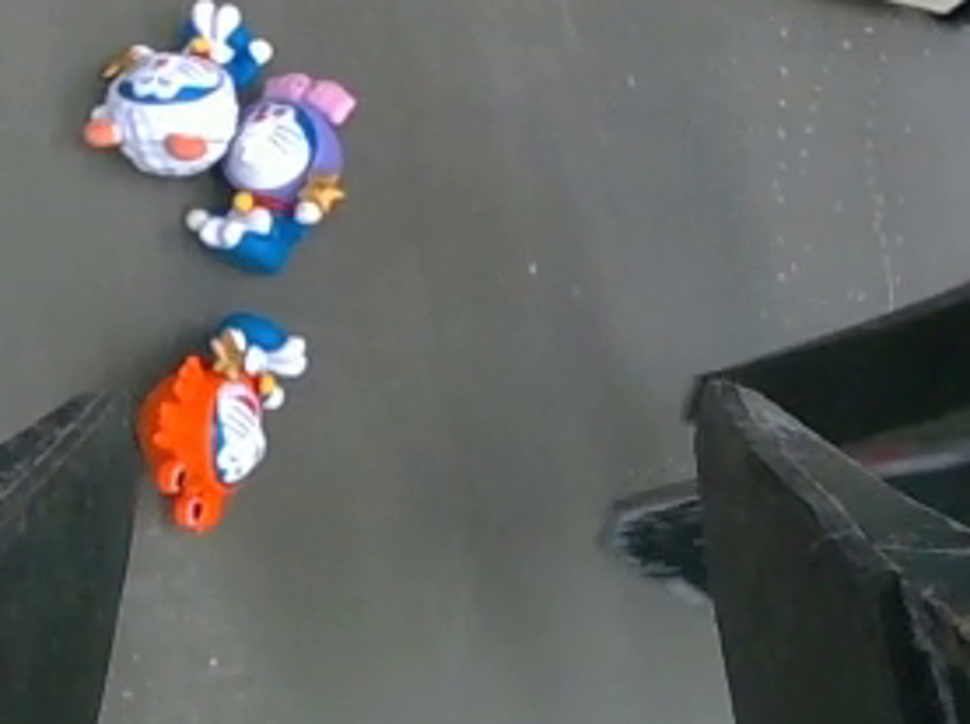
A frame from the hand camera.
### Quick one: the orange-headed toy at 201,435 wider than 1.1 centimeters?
yes

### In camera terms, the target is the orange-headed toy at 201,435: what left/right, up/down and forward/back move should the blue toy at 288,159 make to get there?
left by 1.6 centimeters, down by 6.2 centimeters, back by 3.1 centimeters

